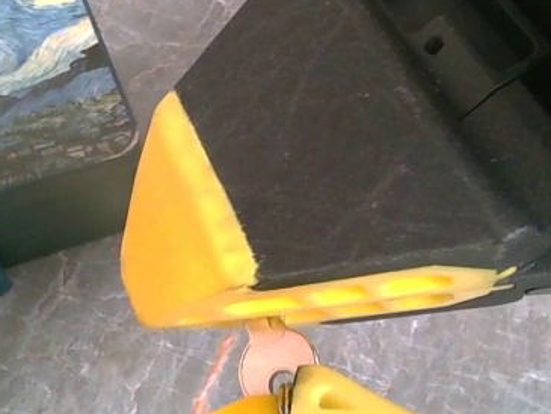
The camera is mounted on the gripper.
What distance separates pixel <80, 312> from the camera? No need to be exact.
Approx. 0.29 m
What distance separates pixel <175, 266> from the camera? No need to be exact.
Approx. 0.09 m
What distance separates pixel <150, 330> from the camera? No need to be exact.
Approx. 0.29 m
What distance separates pixel <382, 32> from the camera? No need to be exact.
Approx. 0.09 m
What distance separates pixel <24, 64> from the camera? No need to be exact.
Approx. 0.27 m
